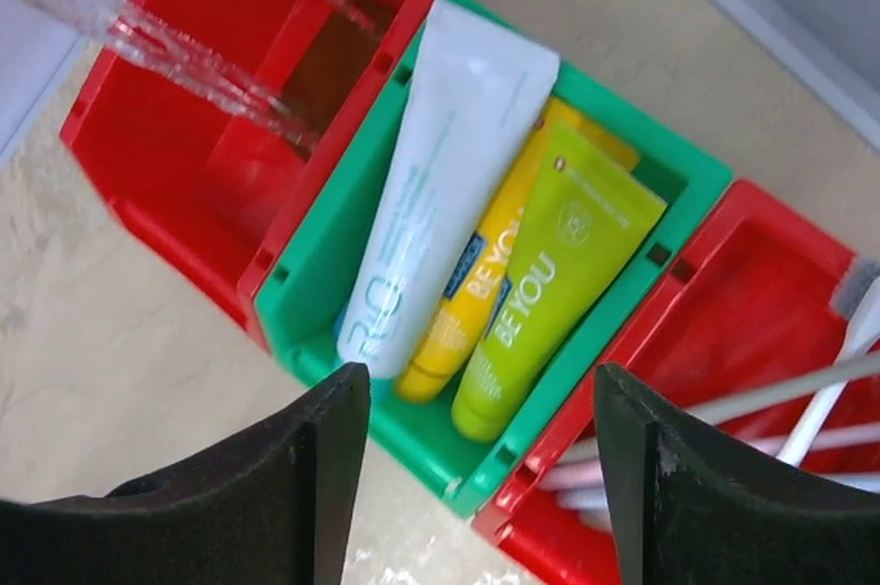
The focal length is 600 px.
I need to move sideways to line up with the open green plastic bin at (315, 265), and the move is 6.6 cm left.
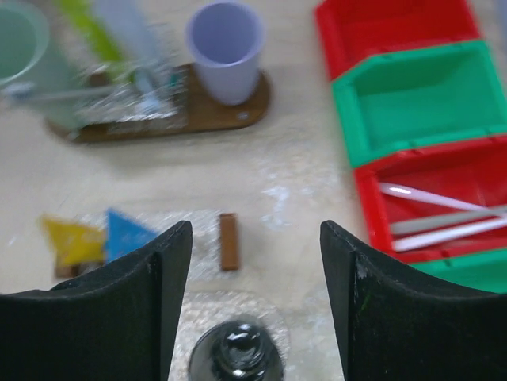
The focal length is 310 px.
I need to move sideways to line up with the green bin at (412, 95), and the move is 21.8 cm right.
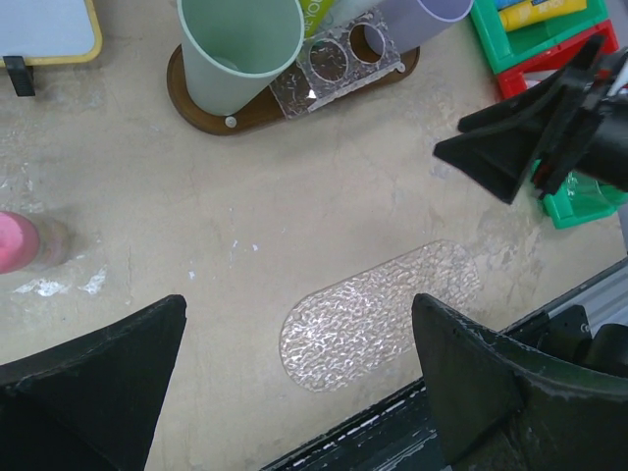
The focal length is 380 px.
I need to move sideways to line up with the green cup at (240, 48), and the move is 6.3 cm left.
